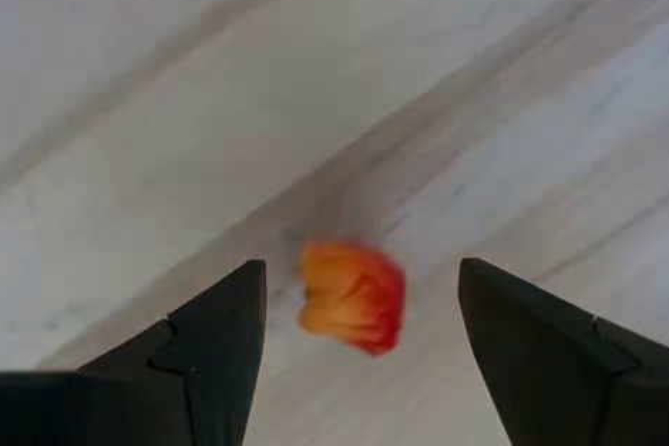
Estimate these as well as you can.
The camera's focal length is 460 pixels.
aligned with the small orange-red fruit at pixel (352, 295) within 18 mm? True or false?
True.
